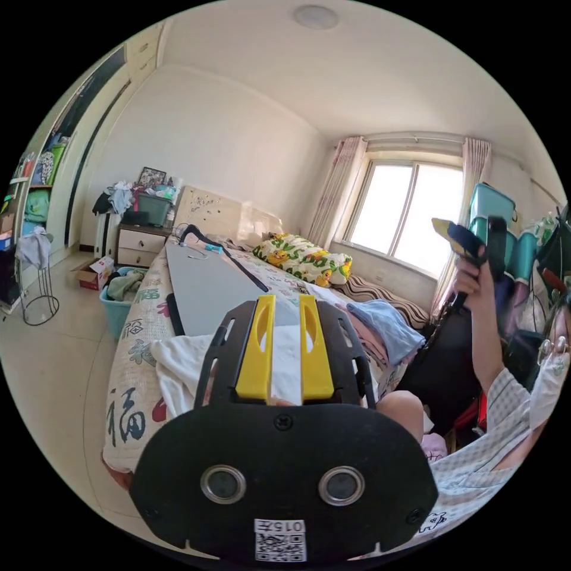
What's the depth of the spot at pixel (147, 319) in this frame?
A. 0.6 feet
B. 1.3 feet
B. 1.3 feet
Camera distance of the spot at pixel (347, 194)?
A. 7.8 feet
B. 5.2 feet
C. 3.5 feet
A. 7.8 feet
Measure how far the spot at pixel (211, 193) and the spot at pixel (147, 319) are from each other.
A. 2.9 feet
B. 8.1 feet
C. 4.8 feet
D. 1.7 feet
B. 8.1 feet
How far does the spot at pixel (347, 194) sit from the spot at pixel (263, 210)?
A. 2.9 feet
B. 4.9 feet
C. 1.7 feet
B. 4.9 feet
